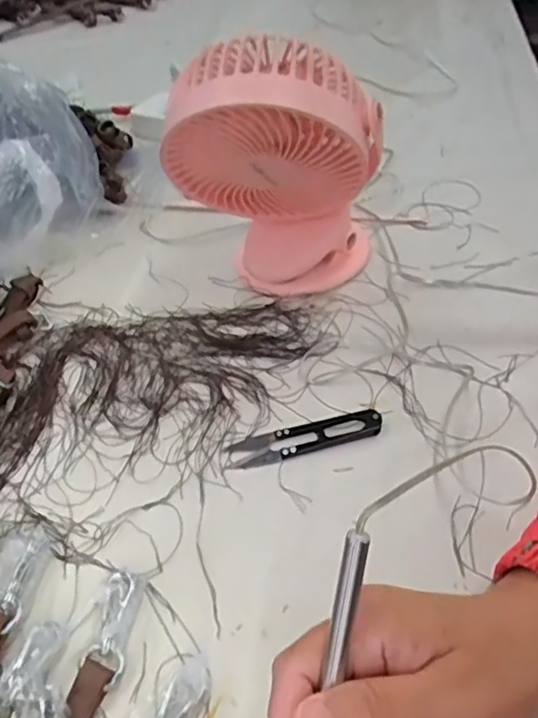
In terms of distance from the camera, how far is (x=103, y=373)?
0.442 meters

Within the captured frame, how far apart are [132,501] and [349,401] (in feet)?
0.513

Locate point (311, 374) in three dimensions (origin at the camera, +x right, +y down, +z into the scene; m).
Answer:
(0.030, 0.011, 0.437)

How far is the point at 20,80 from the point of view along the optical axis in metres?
0.541

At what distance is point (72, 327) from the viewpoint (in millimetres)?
466

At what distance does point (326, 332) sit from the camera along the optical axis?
0.454 meters

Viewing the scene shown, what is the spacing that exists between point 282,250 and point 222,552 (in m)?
0.256

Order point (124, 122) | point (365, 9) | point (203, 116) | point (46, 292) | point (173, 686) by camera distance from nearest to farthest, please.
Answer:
point (173, 686) → point (203, 116) → point (46, 292) → point (124, 122) → point (365, 9)

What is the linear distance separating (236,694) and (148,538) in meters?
0.098

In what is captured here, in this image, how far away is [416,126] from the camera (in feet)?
2.084

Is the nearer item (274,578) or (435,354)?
(274,578)

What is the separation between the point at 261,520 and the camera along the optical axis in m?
0.365

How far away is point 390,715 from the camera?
214 mm

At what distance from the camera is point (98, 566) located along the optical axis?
0.343m

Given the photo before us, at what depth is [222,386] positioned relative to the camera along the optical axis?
1.424ft

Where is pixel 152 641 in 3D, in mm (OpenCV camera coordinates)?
(-61, 147, 319)

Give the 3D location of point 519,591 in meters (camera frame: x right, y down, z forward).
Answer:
(0.110, 0.102, 0.271)

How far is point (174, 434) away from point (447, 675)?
231 millimetres

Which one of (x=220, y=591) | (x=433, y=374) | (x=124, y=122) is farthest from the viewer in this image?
(x=124, y=122)

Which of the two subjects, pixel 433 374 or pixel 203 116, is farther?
pixel 433 374

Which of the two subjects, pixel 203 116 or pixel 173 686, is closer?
pixel 173 686

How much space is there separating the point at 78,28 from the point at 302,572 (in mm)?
880

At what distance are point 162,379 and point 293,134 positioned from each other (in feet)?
0.609
